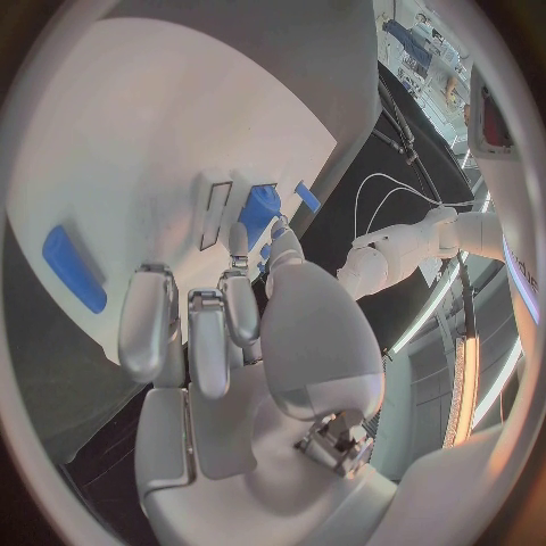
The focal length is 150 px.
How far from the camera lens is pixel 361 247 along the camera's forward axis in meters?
0.30

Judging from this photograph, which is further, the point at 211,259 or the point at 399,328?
the point at 399,328

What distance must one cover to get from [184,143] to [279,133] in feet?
0.28

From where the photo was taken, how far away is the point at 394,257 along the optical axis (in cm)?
26.6

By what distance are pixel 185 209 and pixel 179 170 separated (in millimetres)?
28

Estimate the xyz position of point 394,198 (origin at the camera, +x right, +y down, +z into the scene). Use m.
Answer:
(0.551, -0.257, 0.499)

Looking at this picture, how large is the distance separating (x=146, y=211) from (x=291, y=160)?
156 mm

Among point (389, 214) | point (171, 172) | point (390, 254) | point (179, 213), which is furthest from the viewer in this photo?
point (389, 214)

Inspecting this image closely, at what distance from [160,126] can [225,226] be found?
0.276 ft

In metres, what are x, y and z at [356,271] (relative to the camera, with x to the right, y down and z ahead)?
(0.184, -0.002, 0.284)

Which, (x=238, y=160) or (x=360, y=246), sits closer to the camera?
(x=238, y=160)

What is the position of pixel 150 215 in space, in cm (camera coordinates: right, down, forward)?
(-7.1, -2.8, 7.5)

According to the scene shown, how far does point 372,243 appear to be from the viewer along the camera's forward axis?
0.30 meters

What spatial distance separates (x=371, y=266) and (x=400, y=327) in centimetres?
100.9

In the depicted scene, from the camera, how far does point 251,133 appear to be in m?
0.10

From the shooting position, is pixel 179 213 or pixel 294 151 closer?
pixel 179 213

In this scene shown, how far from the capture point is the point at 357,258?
11.32 inches

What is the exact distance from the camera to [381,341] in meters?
0.90

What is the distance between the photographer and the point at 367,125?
31.8cm

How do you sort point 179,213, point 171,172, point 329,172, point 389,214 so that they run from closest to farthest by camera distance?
point 171,172 → point 179,213 → point 329,172 → point 389,214

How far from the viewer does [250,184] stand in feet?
0.36

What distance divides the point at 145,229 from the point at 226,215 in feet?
0.21

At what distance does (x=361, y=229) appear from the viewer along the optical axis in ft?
1.95
